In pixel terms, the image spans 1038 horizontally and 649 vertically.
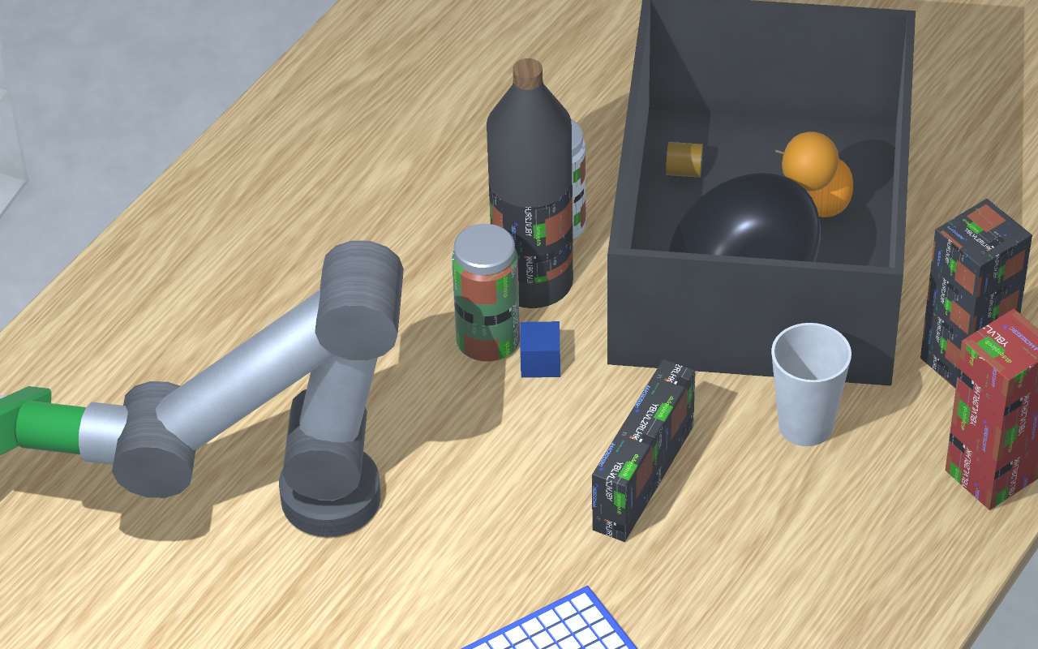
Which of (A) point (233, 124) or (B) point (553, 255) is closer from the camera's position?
(B) point (553, 255)

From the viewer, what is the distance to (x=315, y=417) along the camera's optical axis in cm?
297.2

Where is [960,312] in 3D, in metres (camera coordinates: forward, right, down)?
(3.107, 0.452, -0.012)

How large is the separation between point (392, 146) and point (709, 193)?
0.387 meters

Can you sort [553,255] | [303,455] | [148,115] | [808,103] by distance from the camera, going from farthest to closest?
[148,115] > [808,103] > [553,255] > [303,455]

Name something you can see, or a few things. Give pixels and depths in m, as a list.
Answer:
- cylinder (684, 159): 3.377 m
- cup (809, 380): 3.047 m

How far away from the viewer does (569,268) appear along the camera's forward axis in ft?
10.726

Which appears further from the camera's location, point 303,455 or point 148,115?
point 148,115

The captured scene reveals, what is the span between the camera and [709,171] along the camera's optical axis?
11.181 ft

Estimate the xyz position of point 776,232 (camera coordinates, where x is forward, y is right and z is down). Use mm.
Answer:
(3291, 279, -100)

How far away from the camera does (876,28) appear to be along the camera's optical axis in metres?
3.348

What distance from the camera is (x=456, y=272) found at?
314.3cm

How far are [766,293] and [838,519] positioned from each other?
242mm

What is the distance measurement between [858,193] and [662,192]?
218 mm

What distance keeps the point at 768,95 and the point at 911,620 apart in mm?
721

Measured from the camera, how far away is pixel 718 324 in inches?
124.14

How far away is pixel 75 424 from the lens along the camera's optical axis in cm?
295.7

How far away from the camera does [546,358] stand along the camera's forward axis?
3.188 meters
